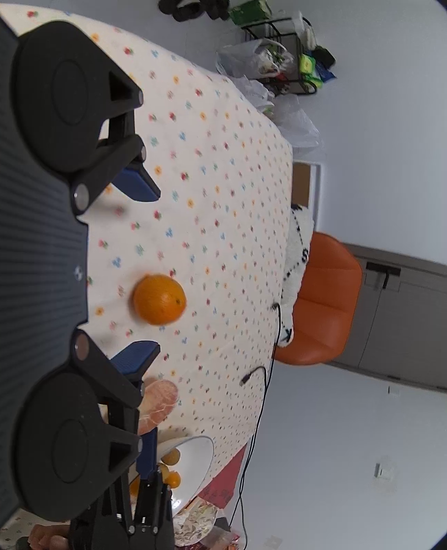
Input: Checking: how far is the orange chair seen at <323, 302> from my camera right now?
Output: 35.3 in
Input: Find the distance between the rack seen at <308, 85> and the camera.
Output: 48.6 in
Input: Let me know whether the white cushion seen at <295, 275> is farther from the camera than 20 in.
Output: yep
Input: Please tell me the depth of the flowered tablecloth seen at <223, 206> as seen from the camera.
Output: 11.0 in
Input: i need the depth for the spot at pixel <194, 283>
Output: 10.5 in
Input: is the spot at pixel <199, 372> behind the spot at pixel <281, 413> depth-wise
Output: nope
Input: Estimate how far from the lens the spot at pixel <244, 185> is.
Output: 12.3 in
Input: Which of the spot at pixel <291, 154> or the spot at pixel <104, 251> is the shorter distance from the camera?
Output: the spot at pixel <104, 251>
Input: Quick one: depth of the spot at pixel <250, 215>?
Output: 13.4 in
